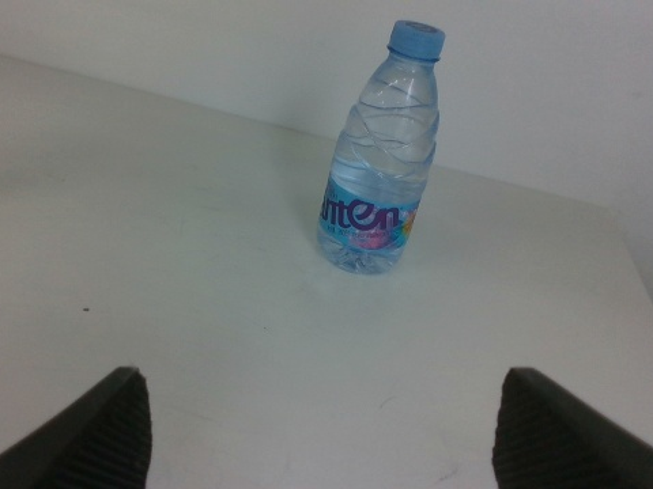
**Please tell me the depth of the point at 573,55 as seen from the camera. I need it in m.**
It's 0.557 m away.

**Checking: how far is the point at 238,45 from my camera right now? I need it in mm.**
The camera is 603 mm from the point at 238,45.

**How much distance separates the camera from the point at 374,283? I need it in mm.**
Depth: 429 mm.

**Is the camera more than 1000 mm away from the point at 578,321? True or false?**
false

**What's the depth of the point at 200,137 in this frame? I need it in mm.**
About 571 mm from the camera.

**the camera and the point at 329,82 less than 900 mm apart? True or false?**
true

